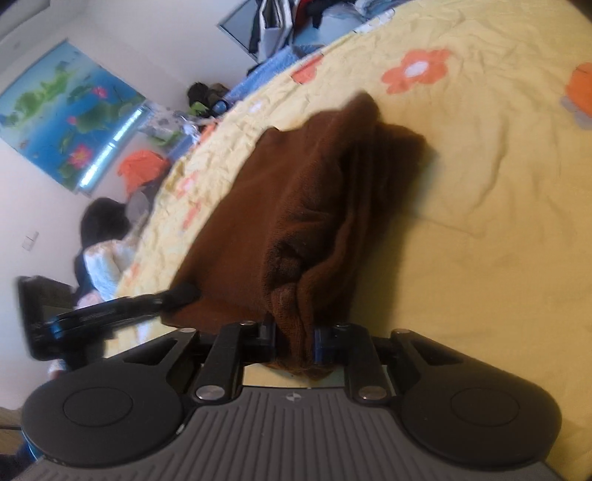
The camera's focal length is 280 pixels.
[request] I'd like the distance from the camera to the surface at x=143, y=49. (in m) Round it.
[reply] 2.1
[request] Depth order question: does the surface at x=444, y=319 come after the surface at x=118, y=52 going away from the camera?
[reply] No.
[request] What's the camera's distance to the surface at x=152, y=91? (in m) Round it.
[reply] 2.3
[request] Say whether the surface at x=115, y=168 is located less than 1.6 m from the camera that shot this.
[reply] No.
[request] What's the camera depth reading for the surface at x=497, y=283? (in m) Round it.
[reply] 0.1
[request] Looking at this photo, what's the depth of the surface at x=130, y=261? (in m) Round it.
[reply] 0.8
